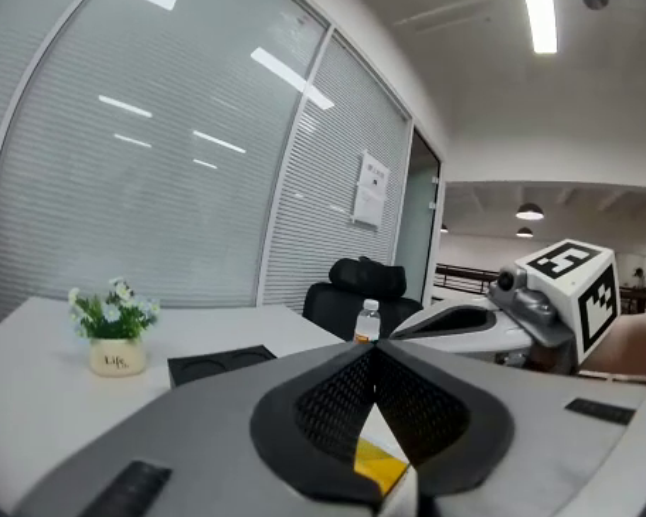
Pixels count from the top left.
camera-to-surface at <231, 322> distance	0.77 metres
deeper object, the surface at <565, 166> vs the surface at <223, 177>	the surface at <565, 166>
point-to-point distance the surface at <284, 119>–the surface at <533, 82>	3.43 metres
